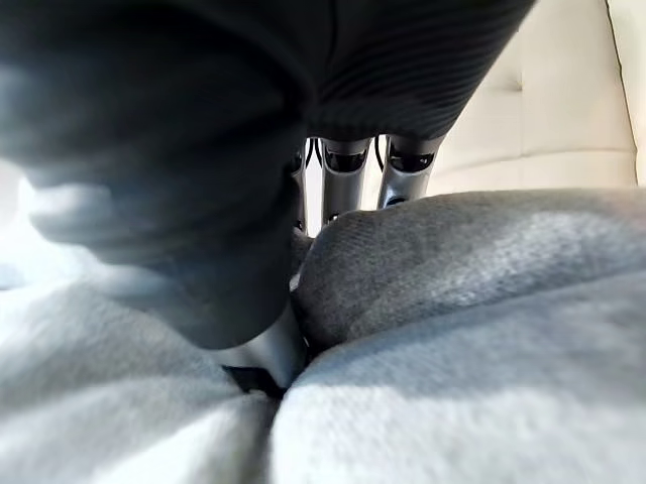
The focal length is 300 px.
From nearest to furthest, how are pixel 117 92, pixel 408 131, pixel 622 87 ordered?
pixel 117 92 < pixel 408 131 < pixel 622 87

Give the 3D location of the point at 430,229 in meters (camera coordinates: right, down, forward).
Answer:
(0.030, -0.006, 0.078)

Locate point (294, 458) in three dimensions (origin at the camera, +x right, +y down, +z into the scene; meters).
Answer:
(-0.004, 0.045, 0.067)

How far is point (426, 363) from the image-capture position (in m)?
0.07

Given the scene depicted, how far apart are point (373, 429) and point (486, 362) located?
0.03m

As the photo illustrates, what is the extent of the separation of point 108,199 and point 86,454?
2.35 inches

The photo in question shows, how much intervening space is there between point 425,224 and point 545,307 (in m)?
0.03

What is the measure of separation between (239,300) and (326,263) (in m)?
0.03

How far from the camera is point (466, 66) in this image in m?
0.07

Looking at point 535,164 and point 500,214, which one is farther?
point 535,164

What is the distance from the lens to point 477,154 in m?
0.52

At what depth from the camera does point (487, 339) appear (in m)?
0.06

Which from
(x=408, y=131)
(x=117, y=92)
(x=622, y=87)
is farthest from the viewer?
(x=622, y=87)

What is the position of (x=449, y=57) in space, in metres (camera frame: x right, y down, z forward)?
(0.028, -0.041, 0.064)

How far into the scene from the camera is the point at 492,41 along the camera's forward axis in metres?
0.06

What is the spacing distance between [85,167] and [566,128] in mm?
628

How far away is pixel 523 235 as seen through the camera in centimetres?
6.7

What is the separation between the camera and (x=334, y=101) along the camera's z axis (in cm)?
7.1

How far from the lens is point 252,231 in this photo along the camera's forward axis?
6.1 centimetres

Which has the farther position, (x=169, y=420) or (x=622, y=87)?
(x=622, y=87)

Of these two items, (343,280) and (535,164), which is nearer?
(343,280)

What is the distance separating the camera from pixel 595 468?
0.147 ft
